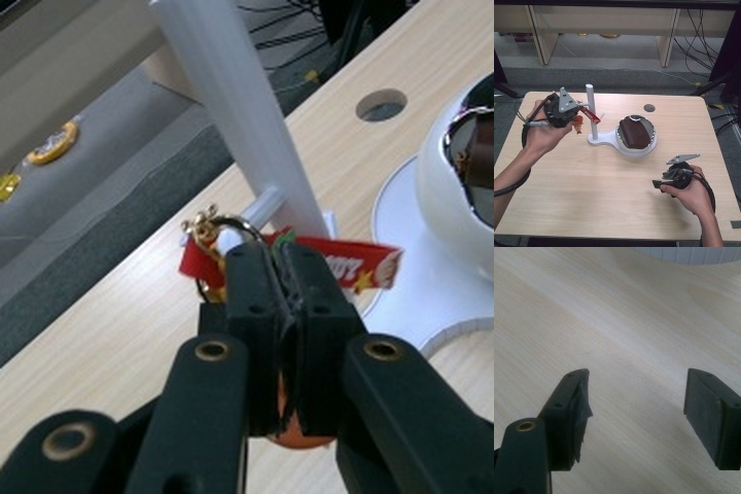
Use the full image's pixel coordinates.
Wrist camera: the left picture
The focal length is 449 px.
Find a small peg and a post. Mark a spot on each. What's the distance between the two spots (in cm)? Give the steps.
Small peg: pixel (266, 202), depth: about 14.5 cm
Post: pixel (231, 93), depth: about 12.1 cm
Gap across the image: about 2.9 cm
Depth gap = 14.5 - 12.1 = 2.4 cm
Total distance = sqrt(gap across the image^2 + depth gap^2) = sqrt(2.9^2 + 2.4^2) = 3.8 cm
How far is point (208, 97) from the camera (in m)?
0.123
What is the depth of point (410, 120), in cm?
42.1
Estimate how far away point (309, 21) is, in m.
1.920
